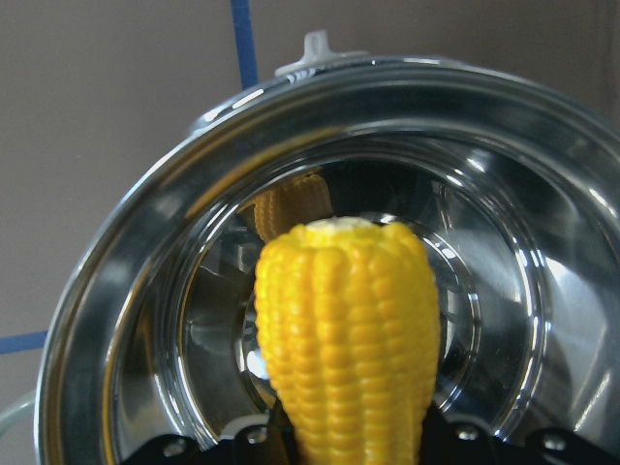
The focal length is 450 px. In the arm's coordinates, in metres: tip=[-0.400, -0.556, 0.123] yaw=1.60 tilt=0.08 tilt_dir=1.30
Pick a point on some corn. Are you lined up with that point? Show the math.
Corn: pixel (347, 322)
Spot straight below the gripper: (347, 394)
Gap right in the picture ~ -0.006 m
Gap up in the picture ~ 0.039 m
Picture right, in the arm's axes = (cos(yaw), sin(yaw)) = (cos(1.60), sin(1.60)) = (-0.029, 1.000)
Picture up, in the arm's axes = (-sin(yaw), cos(yaw)) = (-1.000, -0.029)
Move = gap right * picture right + gap up * picture up = -0.006 * (-0.029, 1.000) + 0.039 * (-1.000, -0.029) = (-0.039, -0.007) m
New position = tip + move = (-0.400, -0.556) + (-0.039, -0.007) = (-0.439, -0.563) m
Distance to move = sqrt((-0.039)**2 + (-0.007)**2) = 0.040 m
Lined up (within 0.02 m)? 0.040 >= 0.02, so no
